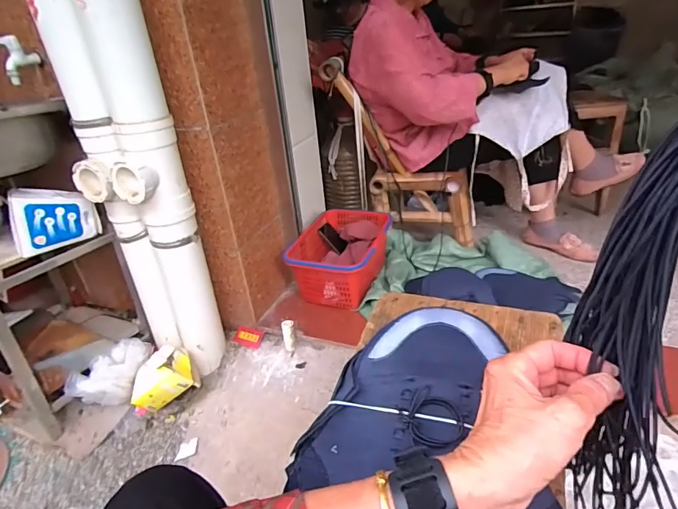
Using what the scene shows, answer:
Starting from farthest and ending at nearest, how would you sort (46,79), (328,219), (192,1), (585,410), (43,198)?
(328,219) > (46,79) > (43,198) > (192,1) > (585,410)

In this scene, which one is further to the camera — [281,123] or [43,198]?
[281,123]

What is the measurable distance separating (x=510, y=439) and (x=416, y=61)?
0.98 metres

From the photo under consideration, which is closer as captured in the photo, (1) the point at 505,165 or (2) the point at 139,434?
(2) the point at 139,434

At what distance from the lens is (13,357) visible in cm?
92.1

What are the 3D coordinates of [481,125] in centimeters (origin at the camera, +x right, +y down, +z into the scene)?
(39.7, -36.0, 118.2)

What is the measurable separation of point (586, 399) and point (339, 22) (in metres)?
2.32

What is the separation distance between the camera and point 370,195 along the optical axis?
133.1 centimetres

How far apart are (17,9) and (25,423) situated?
1.00 m

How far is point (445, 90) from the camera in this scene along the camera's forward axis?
101.9 centimetres

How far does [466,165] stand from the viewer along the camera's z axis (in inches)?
48.57

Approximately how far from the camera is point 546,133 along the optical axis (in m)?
1.17

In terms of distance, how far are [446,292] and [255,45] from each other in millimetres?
775

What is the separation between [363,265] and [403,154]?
35.5cm

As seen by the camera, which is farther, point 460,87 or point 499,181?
point 499,181

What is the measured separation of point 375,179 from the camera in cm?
130.7

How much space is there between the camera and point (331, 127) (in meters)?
1.56

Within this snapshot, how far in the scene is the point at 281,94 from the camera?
1.09m

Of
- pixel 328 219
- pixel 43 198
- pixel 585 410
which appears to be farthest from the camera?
pixel 328 219

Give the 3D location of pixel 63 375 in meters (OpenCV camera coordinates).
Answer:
(-0.651, 0.285, 1.000)

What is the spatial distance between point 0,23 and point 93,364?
853 mm

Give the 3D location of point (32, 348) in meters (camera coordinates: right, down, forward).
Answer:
(-0.784, 0.240, 1.083)

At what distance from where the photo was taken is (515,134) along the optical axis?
118.5cm
